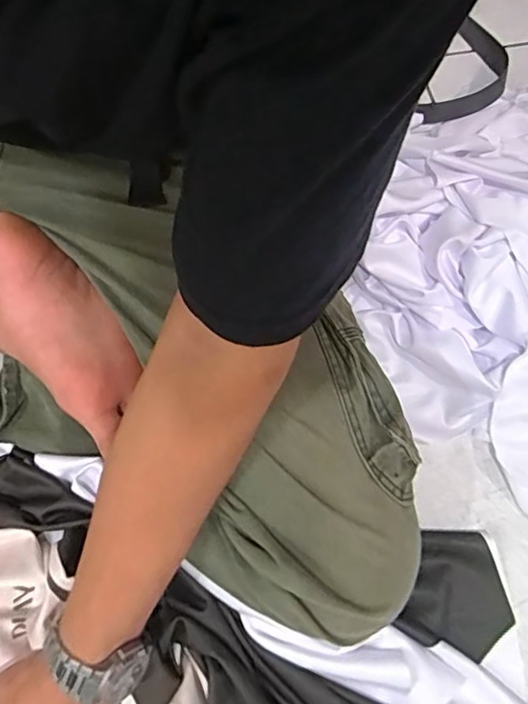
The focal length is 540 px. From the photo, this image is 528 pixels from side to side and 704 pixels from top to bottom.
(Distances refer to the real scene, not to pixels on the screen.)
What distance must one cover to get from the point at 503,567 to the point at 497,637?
0.048 metres

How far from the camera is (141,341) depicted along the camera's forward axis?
1.291 feet

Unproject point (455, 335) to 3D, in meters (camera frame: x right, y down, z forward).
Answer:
(0.175, -0.023, 0.505)

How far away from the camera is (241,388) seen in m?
0.299

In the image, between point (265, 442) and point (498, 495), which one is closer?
point (265, 442)

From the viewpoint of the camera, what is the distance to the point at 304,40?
0.184 meters

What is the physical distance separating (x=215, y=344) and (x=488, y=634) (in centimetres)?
34.3

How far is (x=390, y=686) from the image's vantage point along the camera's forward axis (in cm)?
44.7

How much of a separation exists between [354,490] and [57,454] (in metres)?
0.245

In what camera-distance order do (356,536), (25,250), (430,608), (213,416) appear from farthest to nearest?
(430,608), (25,250), (356,536), (213,416)

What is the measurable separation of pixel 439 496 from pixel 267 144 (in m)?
0.376

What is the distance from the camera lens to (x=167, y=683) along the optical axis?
428 millimetres

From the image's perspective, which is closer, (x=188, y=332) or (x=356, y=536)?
(x=188, y=332)

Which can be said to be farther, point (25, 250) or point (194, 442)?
point (25, 250)

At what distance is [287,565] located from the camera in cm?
35.1

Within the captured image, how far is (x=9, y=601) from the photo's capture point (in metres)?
0.475

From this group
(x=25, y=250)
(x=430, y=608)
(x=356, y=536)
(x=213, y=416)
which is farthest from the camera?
(x=430, y=608)

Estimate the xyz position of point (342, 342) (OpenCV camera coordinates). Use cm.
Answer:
(5.5, -1.2, 39.0)

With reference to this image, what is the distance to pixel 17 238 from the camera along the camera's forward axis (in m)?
0.408

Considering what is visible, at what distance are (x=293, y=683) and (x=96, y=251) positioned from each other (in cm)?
34.2

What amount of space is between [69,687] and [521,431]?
1.279 ft

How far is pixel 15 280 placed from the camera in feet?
1.309

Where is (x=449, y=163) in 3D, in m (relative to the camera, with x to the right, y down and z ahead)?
(0.191, -0.199, 0.529)
